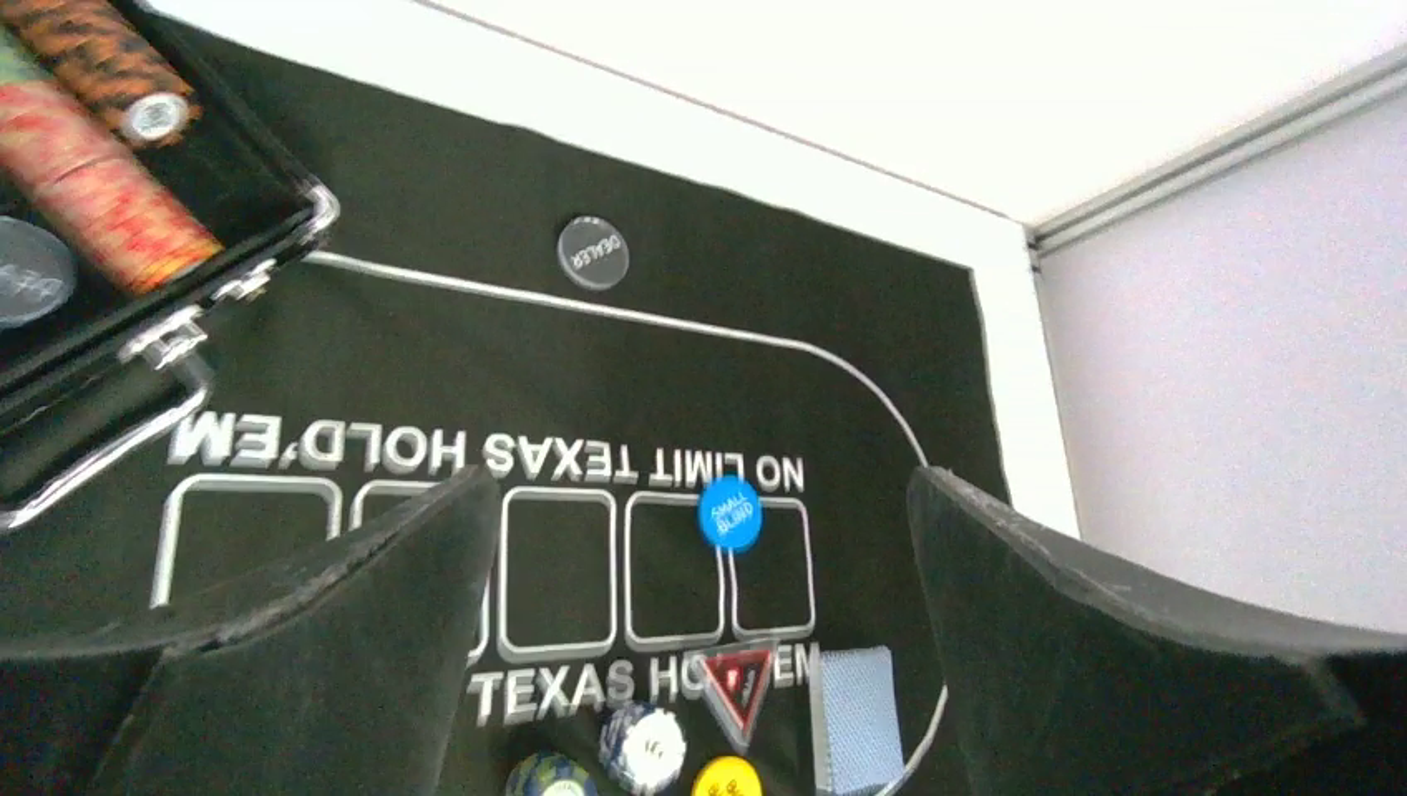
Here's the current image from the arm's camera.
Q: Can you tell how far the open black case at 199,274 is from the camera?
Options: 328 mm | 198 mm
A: 328 mm
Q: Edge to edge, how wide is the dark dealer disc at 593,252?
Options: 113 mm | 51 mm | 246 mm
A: 51 mm
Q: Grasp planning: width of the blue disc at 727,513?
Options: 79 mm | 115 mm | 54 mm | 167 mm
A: 54 mm
